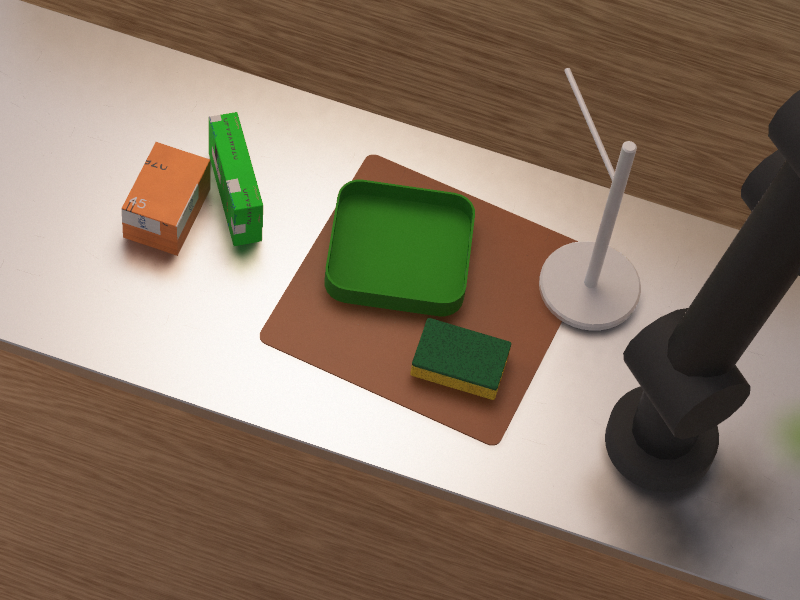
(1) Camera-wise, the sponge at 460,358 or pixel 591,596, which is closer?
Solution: The sponge at 460,358.
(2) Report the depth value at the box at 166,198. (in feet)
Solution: Approx. 9.1 ft.
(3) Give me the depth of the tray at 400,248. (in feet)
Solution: Approx. 9.3 ft.
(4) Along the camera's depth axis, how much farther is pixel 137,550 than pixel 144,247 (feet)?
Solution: Approx. 1.5 ft.
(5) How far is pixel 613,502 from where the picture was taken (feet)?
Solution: Approx. 8.7 ft.
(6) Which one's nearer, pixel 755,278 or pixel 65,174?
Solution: Pixel 755,278.
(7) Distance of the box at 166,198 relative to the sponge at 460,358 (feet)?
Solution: Approx. 1.4 ft.
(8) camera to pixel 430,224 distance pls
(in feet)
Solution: Approx. 9.4 ft.
